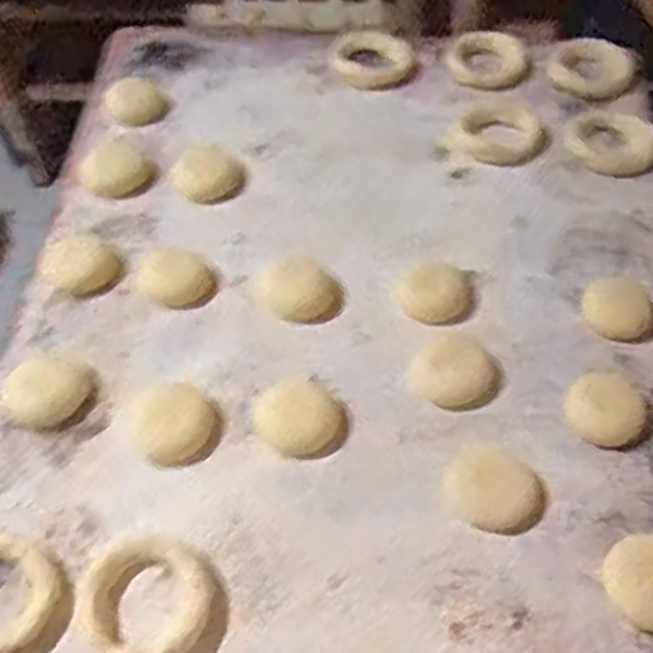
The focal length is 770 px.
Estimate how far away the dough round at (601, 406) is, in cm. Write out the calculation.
Edge pixels: (563, 410), (650, 410)
Physical size ≈ 4.8 cm
Apparent size = 650 - 563 = 87 px
Depth = focal length × physical size / apparent size = 770 × 4.8 / 87 = 42.5 cm
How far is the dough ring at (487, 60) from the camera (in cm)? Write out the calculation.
Edge pixels: (445, 60), (531, 60)
Physical size ≈ 6.8 cm
Apparent size = 531 - 445 = 86 px
Depth = focal length × physical size / apparent size = 770 × 6.8 / 86 = 60.9 cm
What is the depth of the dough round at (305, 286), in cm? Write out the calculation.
Edge pixels: (256, 292), (344, 292)
Physical size ≈ 5.4 cm
Apparent size = 344 - 256 = 88 px
Depth = focal length × physical size / apparent size = 770 × 5.4 / 88 = 47.2 cm
